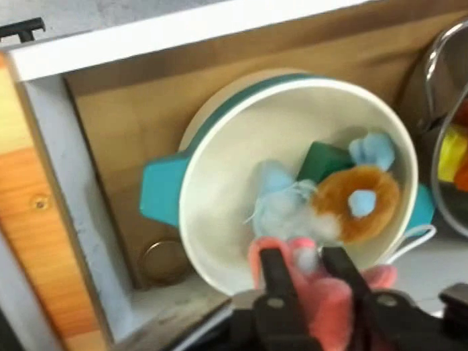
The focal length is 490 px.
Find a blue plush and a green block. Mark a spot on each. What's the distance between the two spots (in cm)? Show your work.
Blue plush: pixel (373, 148), depth ≈ 25.1 cm
Green block: pixel (328, 160), depth ≈ 28.3 cm
Gap across the image ≈ 1.6 cm
Depth gap = 28.3 − 25.1 = 3.2 cm
Distance = √(gap across the image² + depth gap²) = √(1.6² + 3.2²) = 3.6 cm
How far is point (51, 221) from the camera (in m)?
0.206
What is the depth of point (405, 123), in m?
0.280
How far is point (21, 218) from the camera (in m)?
0.204
